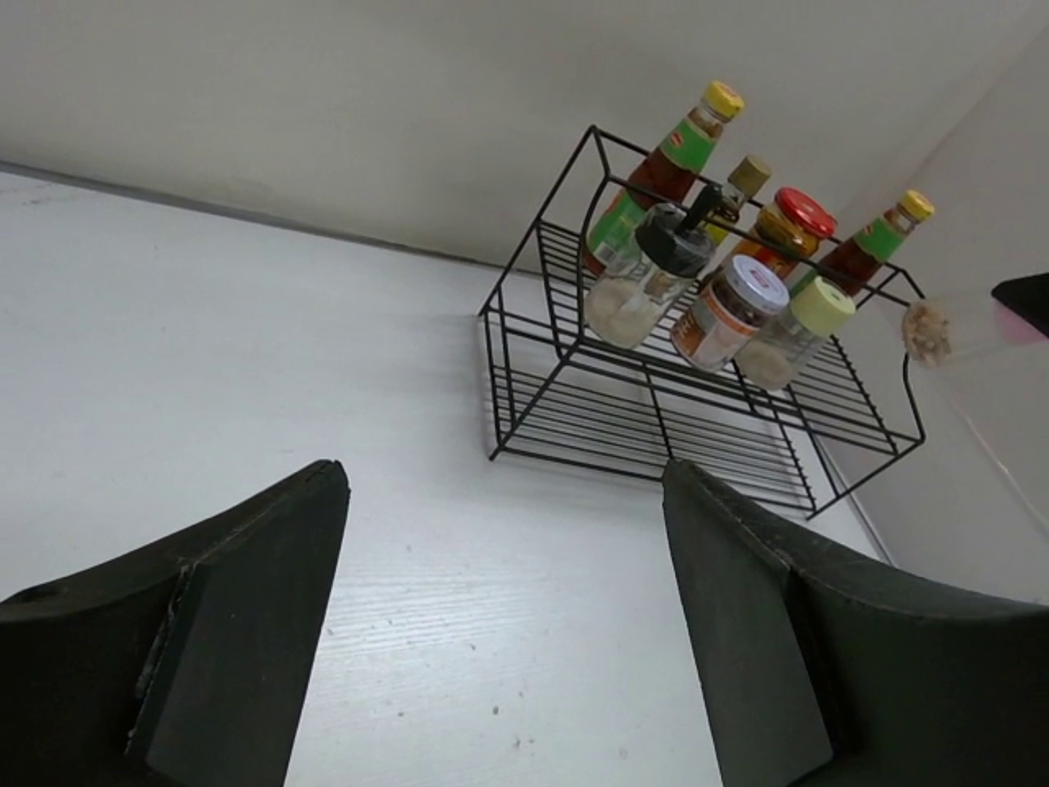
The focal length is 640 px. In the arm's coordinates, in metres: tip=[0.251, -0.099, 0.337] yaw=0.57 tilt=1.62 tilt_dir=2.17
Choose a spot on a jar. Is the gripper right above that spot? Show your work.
Jar: pixel (744, 294)
Where the gripper would land: (267, 777)
Error right in the image ~ 0.259 m
Error up in the image ~ 0.335 m
Image right, in the arm's axes = (cos(yaw), sin(yaw)) = (cos(0.57), sin(0.57)) = (0.842, 0.540)
Image up, in the arm's axes = (-sin(yaw), cos(yaw)) = (-0.540, 0.842)
Move = error right * image right + error up * image up = 0.259 * (0.842, 0.540) + 0.335 * (-0.540, 0.842) = (0.037, 0.422) m
New position = tip + move = (0.251, -0.099) + (0.037, 0.422) = (0.288, 0.323) m
Length of the move = sqrt(0.037**2 + 0.422**2) = 0.424 m
Lined up (within 0.02 m)? 0.424 >= 0.02, so no
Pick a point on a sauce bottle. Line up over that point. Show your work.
Sauce bottle: pixel (672, 168)
Where the gripper would land: (267, 777)
Error right in the image ~ 0.173 m
Error up in the image ~ 0.408 m
Image right, in the arm's axes = (cos(yaw), sin(yaw)) = (cos(0.57), sin(0.57)) = (0.842, 0.540)
Image up, in the arm's axes = (-sin(yaw), cos(yaw)) = (-0.540, 0.842)
Move = error right * image right + error up * image up = 0.173 * (0.842, 0.540) + 0.408 * (-0.540, 0.842) = (-0.075, 0.437) m
New position = tip + move = (0.251, -0.099) + (-0.075, 0.437) = (0.176, 0.338) m
Length of the move = sqrt((-0.075)**2 + 0.437**2) = 0.443 m
Lined up already (within 0.02 m)? 0.443 >= 0.02, so no
